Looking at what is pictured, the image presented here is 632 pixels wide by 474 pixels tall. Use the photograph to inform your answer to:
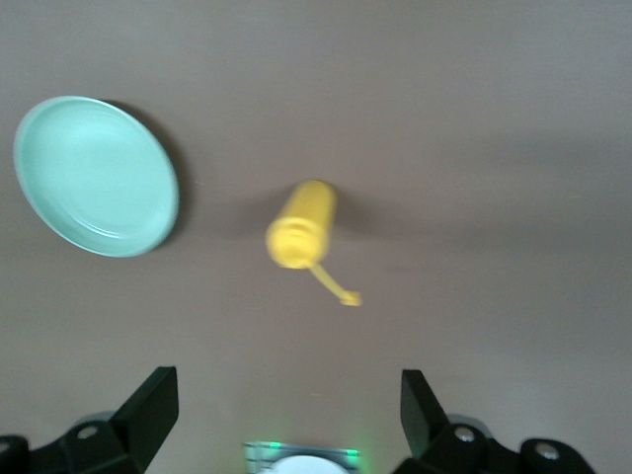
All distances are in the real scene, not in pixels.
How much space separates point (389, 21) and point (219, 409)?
60.8cm

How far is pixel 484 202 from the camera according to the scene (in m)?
0.443

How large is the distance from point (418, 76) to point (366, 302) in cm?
28.5

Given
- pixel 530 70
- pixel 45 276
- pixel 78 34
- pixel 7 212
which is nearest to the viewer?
pixel 530 70

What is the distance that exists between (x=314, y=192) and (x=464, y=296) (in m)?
0.246

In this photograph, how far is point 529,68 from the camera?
38.3cm

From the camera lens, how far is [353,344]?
54.8 centimetres

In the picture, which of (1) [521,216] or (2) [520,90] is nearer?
(2) [520,90]

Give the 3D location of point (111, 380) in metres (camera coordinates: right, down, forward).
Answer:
(-0.345, 0.237, 0.631)

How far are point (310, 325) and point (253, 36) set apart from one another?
370 millimetres

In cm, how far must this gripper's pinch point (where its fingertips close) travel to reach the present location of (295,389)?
46.7

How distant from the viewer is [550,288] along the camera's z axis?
48.0cm

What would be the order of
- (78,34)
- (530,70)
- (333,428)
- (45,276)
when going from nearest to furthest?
(530,70), (78,34), (45,276), (333,428)

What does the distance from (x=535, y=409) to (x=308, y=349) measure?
349mm

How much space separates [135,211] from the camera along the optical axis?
489 millimetres

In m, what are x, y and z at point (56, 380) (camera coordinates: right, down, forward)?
(-0.446, 0.242, 0.644)

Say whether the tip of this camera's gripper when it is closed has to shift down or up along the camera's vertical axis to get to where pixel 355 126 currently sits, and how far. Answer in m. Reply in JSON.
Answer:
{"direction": "up", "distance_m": 0.184}

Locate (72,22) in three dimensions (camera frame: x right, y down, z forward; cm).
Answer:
(-26.7, -23.5, 41.1)

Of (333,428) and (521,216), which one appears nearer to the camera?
(521,216)

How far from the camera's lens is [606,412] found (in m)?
0.550

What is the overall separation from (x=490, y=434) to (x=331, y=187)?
1.533ft

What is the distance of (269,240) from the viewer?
494 mm

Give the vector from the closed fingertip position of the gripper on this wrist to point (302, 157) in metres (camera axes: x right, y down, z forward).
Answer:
(-0.007, -0.154, 0.281)

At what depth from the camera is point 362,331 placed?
1.761ft

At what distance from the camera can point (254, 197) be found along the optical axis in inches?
18.55

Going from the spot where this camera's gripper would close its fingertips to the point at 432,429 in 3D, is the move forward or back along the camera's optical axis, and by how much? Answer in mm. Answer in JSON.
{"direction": "back", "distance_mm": 51}
